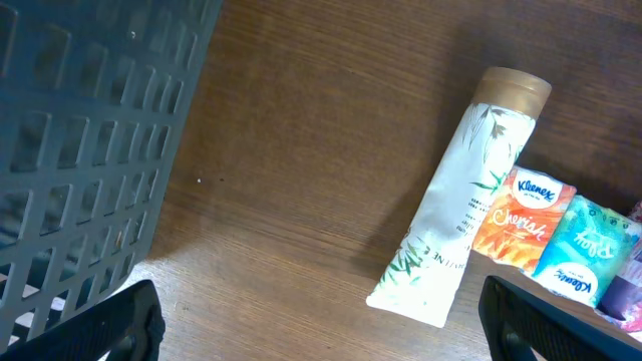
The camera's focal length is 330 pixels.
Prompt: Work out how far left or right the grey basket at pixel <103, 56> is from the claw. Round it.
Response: Left: 11 cm.

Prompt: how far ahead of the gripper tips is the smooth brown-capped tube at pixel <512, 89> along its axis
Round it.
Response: 16 cm.

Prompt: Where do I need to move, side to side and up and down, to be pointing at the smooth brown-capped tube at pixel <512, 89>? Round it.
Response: Right: 14 cm and up: 3 cm.

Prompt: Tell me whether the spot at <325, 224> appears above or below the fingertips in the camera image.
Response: Above.

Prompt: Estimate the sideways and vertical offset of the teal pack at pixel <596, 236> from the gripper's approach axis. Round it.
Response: Right: 21 cm and down: 7 cm.

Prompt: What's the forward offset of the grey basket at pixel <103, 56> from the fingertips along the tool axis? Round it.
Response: 10 cm.

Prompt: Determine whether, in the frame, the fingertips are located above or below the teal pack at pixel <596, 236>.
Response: Below.

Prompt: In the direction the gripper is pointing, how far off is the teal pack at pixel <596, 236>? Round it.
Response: 13 cm.

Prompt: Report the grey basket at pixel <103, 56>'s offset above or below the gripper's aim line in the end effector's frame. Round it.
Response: Up: 6 cm.

